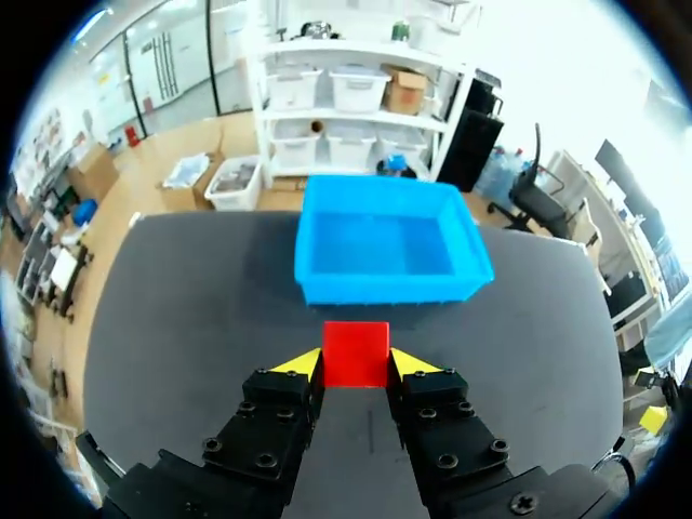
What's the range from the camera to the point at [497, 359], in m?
Somewhere near 0.254 metres.
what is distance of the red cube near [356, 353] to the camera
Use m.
It's 0.110 metres away.
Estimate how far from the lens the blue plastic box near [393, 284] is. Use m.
0.234 metres from the camera.
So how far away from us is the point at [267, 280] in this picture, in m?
Depth: 0.287 metres.
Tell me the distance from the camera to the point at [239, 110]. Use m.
Depth: 2.343 metres.
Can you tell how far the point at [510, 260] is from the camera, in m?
I'd say 0.356 metres.
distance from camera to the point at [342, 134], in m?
About 1.246 metres from the camera.
